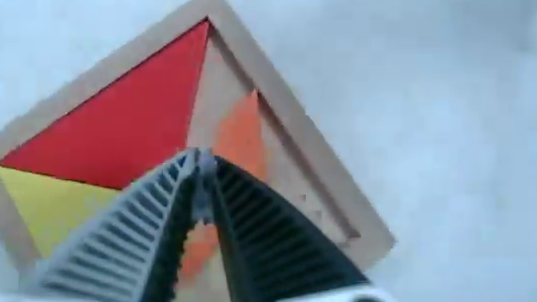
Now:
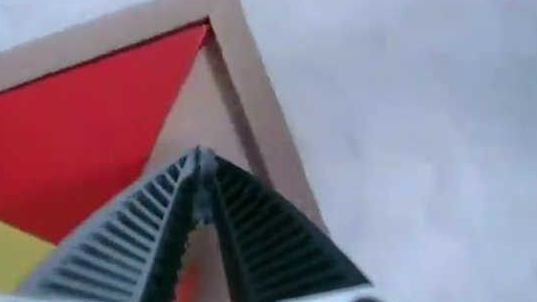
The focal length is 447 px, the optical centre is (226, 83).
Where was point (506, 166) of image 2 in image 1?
[456, 82]
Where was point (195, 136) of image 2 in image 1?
[215, 103]
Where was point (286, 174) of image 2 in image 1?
[284, 116]
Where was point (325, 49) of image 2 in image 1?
[298, 24]
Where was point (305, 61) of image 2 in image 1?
[285, 35]
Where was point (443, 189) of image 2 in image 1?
[408, 108]
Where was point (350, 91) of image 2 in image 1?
[323, 50]
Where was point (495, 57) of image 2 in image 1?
[430, 3]
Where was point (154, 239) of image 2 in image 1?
on the gripper
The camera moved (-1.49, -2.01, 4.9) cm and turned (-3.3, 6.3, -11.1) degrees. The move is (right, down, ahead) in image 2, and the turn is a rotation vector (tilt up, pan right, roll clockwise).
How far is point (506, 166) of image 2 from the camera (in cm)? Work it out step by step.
In image 1: (456, 82)
Lens distortion: small
Without the rotation = (456, 82) rotated by (3.3, -6.3, 11.1) degrees = (396, 95)
Parallax in x = 396 - 506 = -110 px
Pixels from centre = 396 - 226 = 170 px
Depth = (focal length × move right - pixels from centre × move ahead) / parallax = (447 × (-1.49) - 170 × 4.9) / (-110) = (-666.03 - 833) / (-110) = -1499.03 / (-110) = 13.6 cm
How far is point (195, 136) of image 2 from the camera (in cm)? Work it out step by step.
In image 1: (215, 103)
Lens distortion: small
Without the rotation = (215, 103) rotated by (3.3, -6.3, 11.1) degrees = (165, 70)
Parallax in y = 70 - 136 = -66 px
Pixels from centre = 70 - 83 = -13 px
Depth = (focal length × move down - pixels from centre × move ahead) / parallax = (447 × (-2.01) - (-13) × 4.9) / (-66) = (-898.47 - (-63.7)) / (-66) = -834.77 / (-66) = 12.6 cm
